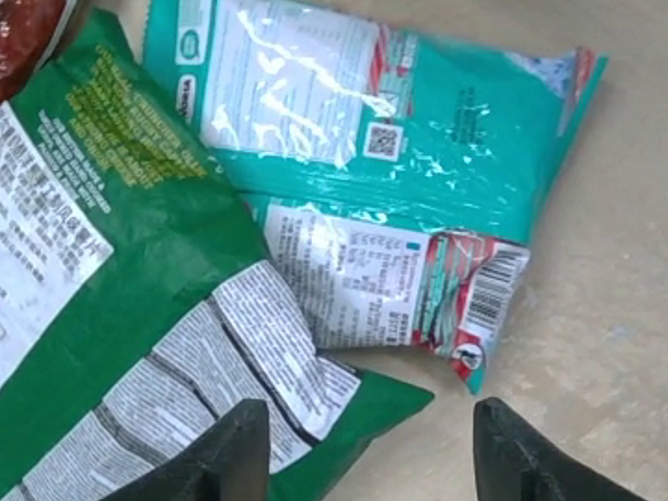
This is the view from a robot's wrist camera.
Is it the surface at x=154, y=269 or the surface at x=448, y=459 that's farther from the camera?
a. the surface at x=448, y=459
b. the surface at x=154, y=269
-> a. the surface at x=448, y=459
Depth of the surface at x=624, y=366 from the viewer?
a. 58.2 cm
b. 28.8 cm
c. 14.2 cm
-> b. 28.8 cm
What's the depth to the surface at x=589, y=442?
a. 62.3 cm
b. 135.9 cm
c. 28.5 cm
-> c. 28.5 cm
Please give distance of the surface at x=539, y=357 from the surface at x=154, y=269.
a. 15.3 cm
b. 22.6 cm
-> a. 15.3 cm
